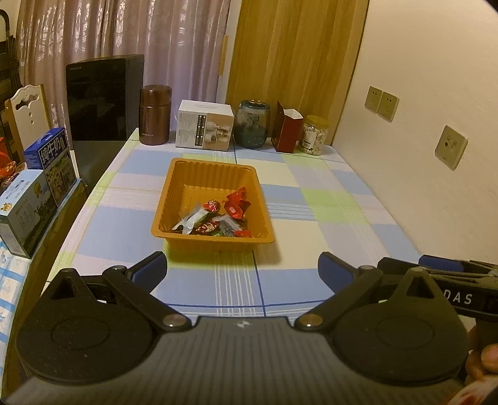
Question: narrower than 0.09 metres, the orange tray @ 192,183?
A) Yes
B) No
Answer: B)

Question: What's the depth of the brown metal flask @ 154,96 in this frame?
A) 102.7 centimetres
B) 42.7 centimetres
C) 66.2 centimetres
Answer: C)

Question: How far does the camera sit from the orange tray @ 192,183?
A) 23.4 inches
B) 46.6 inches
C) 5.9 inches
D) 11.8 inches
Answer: A)

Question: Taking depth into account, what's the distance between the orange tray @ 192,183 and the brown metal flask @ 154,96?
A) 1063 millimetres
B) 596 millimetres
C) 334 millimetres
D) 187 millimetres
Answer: C)

